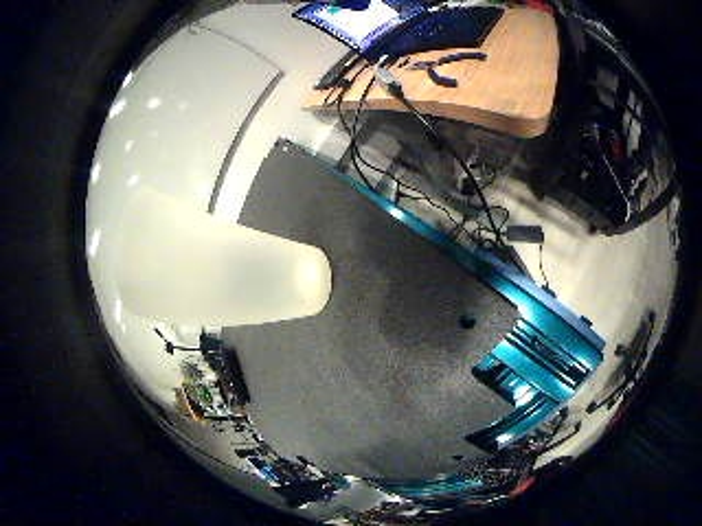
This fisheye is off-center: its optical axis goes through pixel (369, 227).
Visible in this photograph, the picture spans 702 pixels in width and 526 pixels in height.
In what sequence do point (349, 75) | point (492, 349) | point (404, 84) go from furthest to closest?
point (349, 75) → point (404, 84) → point (492, 349)

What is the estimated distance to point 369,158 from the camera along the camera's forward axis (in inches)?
37.67

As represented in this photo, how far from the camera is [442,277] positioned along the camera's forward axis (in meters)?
0.097

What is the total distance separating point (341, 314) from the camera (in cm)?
13.2

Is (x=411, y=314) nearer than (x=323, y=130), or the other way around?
(x=411, y=314)

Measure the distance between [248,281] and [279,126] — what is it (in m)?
0.736

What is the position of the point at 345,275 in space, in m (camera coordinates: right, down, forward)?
(-0.035, 0.043, 0.140)

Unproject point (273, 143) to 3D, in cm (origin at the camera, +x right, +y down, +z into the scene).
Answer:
(-47.2, -34.7, 56.7)

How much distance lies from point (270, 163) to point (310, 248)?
46.2 cm

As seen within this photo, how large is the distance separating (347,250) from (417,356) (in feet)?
0.330

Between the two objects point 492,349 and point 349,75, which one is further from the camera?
point 349,75

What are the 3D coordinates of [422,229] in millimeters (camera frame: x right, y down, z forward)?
(28, 2, 125)

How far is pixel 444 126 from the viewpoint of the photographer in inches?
39.51

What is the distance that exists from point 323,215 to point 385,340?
0.139m

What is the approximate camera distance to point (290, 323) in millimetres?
172

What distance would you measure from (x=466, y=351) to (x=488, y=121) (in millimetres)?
193

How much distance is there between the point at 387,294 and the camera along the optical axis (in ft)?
0.374

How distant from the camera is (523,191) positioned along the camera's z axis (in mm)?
713

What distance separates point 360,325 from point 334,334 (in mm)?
36

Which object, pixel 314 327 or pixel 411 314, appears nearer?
pixel 411 314

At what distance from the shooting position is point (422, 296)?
0.100 meters

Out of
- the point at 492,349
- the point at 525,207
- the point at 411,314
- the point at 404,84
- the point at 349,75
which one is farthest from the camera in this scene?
the point at 525,207

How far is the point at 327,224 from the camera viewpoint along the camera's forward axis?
0.172 meters
